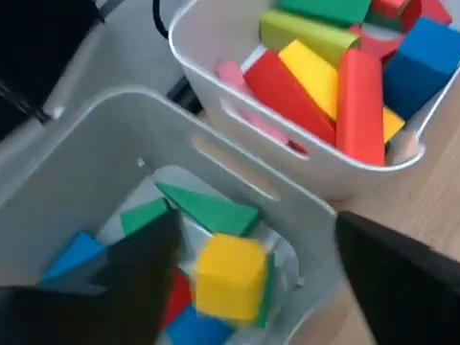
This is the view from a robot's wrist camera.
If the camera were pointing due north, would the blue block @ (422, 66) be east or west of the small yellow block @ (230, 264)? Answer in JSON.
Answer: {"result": "east"}
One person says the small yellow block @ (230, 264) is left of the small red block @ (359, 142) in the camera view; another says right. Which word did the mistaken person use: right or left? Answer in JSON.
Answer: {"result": "right"}
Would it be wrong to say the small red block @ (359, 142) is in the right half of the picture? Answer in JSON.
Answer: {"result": "no"}
